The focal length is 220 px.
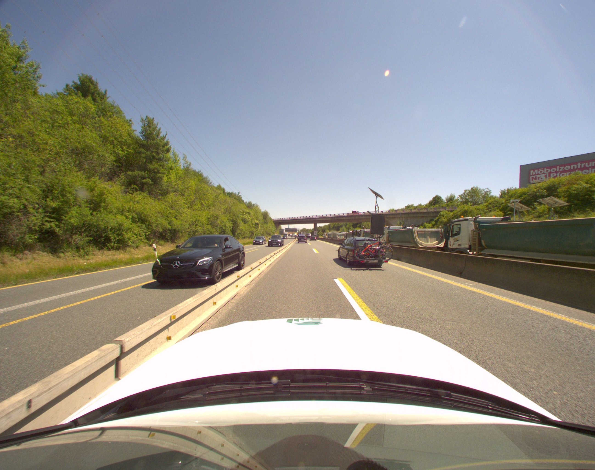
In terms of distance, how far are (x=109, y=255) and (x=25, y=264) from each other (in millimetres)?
5022

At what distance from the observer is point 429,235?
1874 centimetres

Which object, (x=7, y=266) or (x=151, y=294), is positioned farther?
(x=7, y=266)

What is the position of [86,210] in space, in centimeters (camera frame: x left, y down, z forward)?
(1190, -127, 1232)

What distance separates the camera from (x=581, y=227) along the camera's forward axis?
7.44m

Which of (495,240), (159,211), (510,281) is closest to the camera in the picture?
(510,281)

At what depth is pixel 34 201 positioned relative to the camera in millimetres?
9469

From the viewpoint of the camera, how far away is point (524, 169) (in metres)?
71.6

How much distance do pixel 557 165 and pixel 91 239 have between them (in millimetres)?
103624

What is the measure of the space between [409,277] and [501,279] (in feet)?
8.23

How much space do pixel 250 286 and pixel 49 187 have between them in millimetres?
13580

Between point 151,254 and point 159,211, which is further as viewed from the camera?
point 159,211

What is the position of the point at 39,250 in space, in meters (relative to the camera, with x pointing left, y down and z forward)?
(12.91, 0.82, 10.97)

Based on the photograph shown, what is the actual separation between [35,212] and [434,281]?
61.5 ft

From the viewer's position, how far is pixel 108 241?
14881 mm

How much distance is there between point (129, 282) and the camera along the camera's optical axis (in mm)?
7519

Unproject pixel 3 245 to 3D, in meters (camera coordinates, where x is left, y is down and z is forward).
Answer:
(13.75, 0.55, 10.26)

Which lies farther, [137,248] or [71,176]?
[137,248]

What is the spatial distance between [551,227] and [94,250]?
22.7m

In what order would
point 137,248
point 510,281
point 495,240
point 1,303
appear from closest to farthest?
point 1,303
point 510,281
point 495,240
point 137,248

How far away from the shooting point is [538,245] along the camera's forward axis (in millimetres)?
8838

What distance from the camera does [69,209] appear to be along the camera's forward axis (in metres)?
11.9

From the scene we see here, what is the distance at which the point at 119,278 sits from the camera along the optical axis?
316 inches
